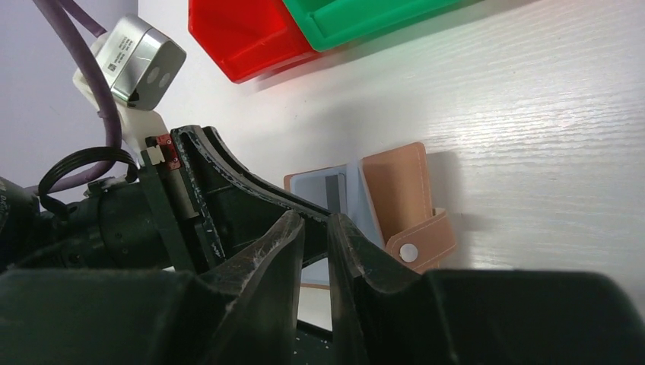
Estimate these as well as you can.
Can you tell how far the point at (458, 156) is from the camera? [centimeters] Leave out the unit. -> 21.2
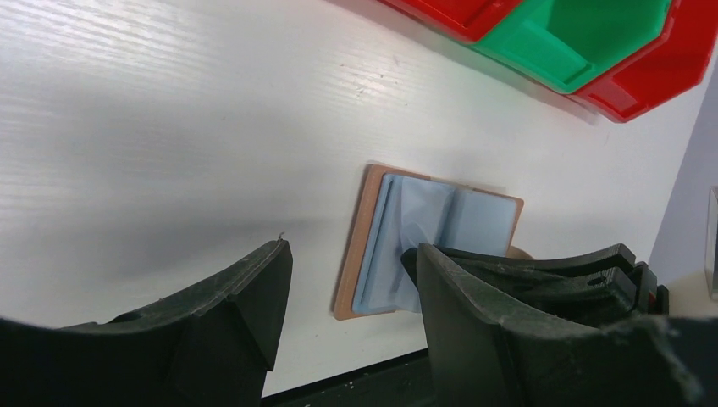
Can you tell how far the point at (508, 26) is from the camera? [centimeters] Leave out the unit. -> 20.5
